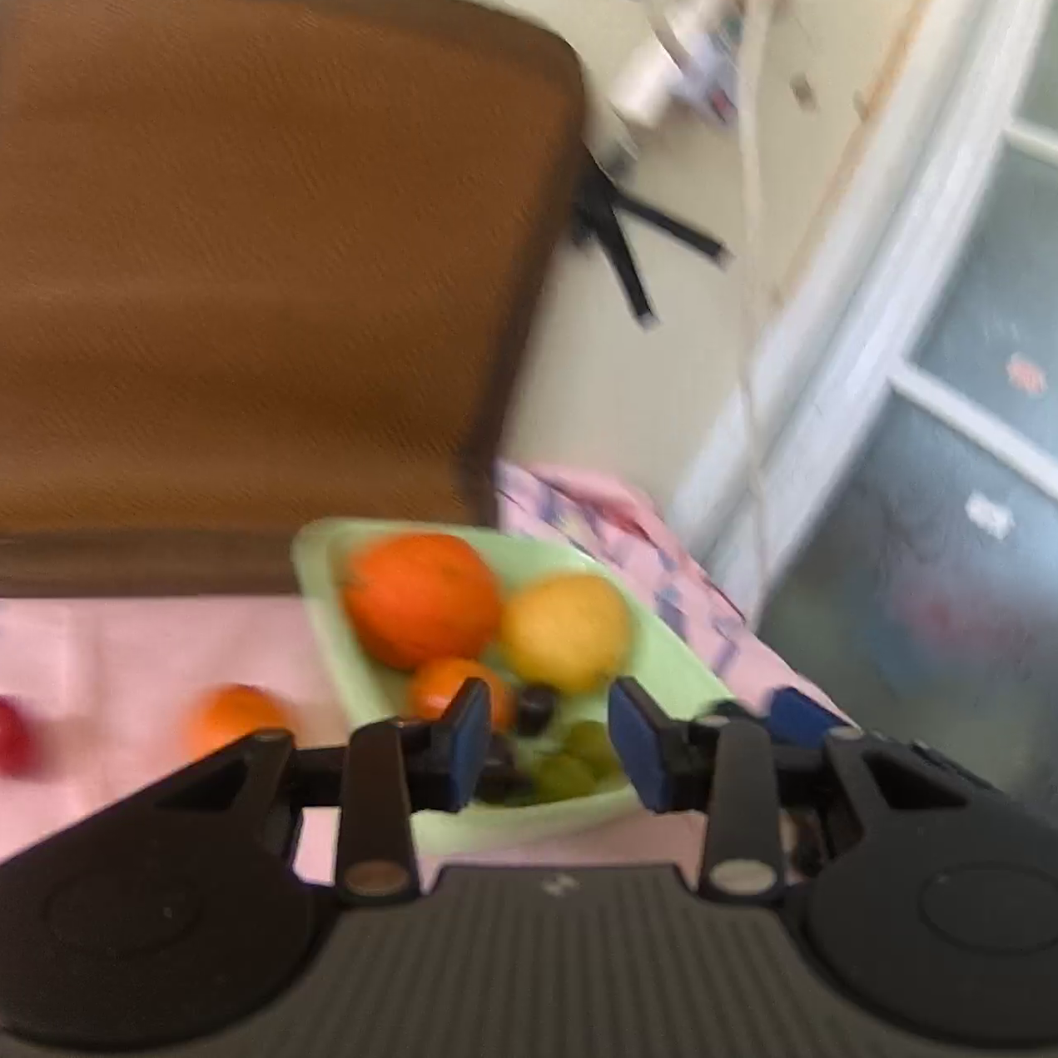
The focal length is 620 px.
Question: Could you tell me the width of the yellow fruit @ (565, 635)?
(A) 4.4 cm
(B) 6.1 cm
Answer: B

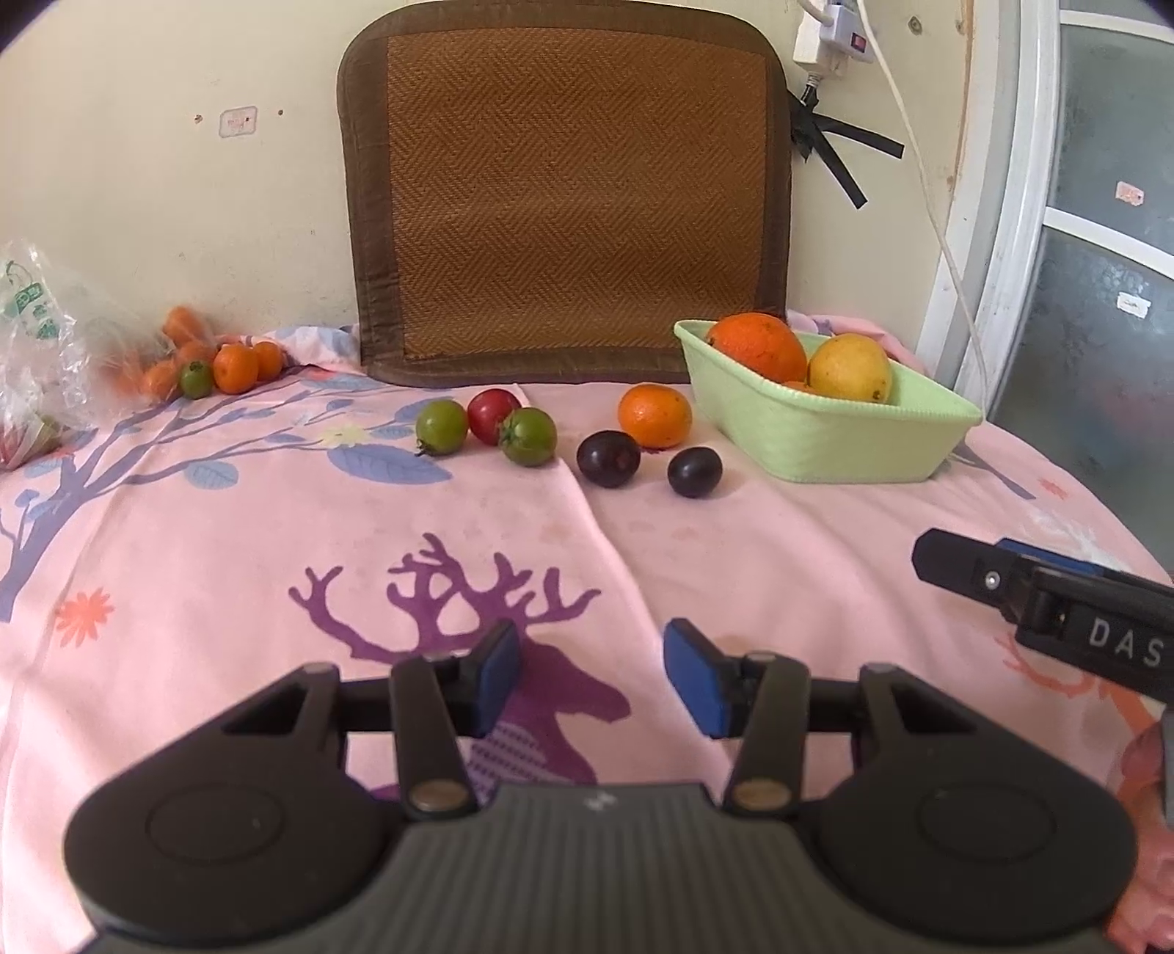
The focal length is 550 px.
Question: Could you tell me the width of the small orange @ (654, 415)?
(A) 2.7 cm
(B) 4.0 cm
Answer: B

